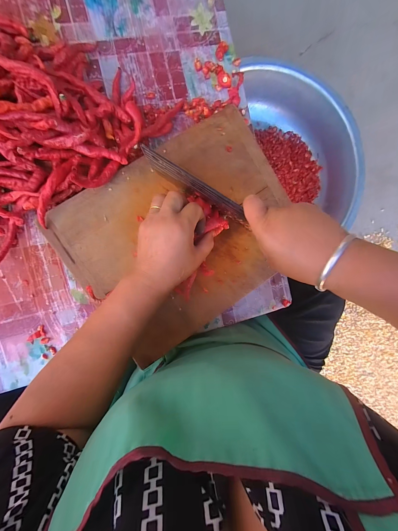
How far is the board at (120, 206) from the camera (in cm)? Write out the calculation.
Edges: (80, 284), (271, 166)
Physical size ≈ 33.3 cm
Size in pixels = √((271 − 80)² + (284 − 166)²) = 225 px
Focal length ≈ 220 px
Depth = focal length × physical size ÷ size in pixels = 220 × 33.3 ÷ 225 = 32.6 cm
